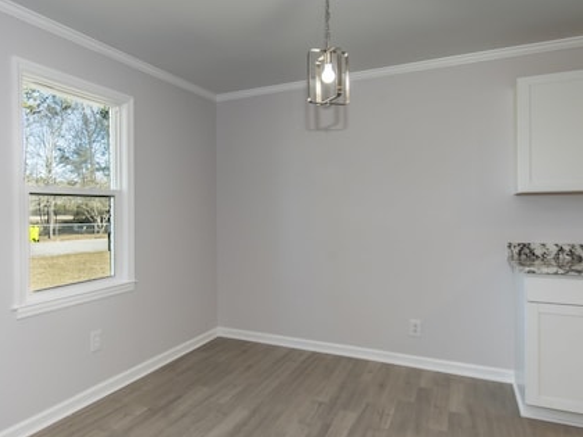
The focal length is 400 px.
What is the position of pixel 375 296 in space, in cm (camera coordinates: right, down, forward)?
(71, 67, 354)

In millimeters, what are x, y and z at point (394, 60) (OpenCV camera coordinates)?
(827, -1288, 3243)

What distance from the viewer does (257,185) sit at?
3951 mm

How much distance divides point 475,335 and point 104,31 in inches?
139

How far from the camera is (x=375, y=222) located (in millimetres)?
3518

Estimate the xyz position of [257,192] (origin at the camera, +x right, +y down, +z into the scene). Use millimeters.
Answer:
(-353, -270, 3953)

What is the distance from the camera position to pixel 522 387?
9.02ft

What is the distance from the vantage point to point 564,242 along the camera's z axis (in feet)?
9.93

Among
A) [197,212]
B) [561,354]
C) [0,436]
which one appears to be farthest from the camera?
[197,212]

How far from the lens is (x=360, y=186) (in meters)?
3.56

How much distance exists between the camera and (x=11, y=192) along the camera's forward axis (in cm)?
217

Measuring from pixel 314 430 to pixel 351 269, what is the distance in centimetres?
147

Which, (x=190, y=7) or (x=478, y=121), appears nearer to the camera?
(x=190, y=7)

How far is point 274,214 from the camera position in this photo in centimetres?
389

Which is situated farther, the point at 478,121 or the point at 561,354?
the point at 478,121

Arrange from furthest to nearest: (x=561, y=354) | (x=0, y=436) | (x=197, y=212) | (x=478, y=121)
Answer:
(x=197, y=212), (x=478, y=121), (x=561, y=354), (x=0, y=436)

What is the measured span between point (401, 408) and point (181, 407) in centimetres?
147

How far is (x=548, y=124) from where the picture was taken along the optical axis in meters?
2.79

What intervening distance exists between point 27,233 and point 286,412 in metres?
1.97

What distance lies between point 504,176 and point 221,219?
256 cm

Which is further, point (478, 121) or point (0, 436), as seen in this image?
point (478, 121)

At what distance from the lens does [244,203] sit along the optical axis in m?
4.01

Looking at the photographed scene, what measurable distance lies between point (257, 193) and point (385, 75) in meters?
1.59
